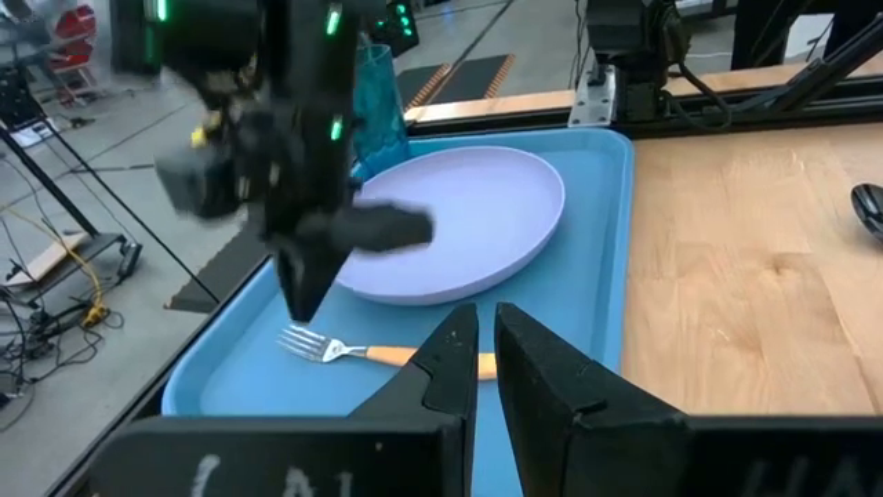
Q1. Along the horizontal axis, does the orange handle seen at <391, 356> sit right of the gripper?
A1. No

Q2. Is the end effector offset to the left relative to the fork seen at <311, 345>?
A2. No

Q3. Along the gripper's pointing axis, does a displacement of 30 centimeters bring the fingertips beyond the plane level with the orange handle seen at <391, 356>?
A3. Yes

